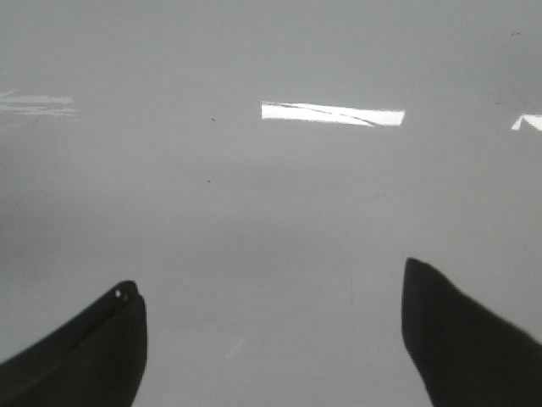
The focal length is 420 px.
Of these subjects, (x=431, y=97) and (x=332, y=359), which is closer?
(x=431, y=97)

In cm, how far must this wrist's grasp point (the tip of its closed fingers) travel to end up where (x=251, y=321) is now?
30.5

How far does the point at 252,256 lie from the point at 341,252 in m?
0.084

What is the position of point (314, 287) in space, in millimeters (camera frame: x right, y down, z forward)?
(44, 89, 398)

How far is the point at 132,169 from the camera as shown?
395 millimetres

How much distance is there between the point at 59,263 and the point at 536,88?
465 millimetres

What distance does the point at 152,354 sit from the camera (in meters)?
0.419

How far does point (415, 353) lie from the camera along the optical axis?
110mm

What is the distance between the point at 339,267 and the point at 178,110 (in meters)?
0.210

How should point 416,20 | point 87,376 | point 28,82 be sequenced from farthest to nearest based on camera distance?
point 28,82, point 416,20, point 87,376

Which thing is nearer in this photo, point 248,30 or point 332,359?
point 248,30

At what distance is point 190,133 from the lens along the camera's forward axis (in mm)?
388

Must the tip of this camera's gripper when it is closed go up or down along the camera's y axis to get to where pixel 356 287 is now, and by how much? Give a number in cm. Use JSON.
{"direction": "down", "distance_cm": 5.6}

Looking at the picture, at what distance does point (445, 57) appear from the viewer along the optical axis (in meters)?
0.363

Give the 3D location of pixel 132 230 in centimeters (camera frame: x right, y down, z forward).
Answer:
(-13.0, 3.5, 40.2)

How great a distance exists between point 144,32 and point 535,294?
0.429 metres

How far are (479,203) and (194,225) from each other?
0.262 m

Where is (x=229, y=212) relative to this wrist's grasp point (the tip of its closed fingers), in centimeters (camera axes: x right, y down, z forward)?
(-3.9, -1.4, 27.7)

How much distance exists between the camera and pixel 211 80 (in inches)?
14.99

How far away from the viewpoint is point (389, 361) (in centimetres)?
40.5

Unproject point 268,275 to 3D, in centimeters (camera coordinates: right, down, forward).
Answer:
(0.0, 7.9, 39.9)

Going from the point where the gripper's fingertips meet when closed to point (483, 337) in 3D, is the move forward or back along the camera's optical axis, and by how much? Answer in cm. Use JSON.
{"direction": "back", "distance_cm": 3.7}

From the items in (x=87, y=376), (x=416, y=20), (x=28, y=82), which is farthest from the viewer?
(x=28, y=82)

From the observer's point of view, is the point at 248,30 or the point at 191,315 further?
the point at 191,315

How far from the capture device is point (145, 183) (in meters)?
0.396

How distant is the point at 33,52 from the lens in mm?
387

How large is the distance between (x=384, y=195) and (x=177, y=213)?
0.636 ft
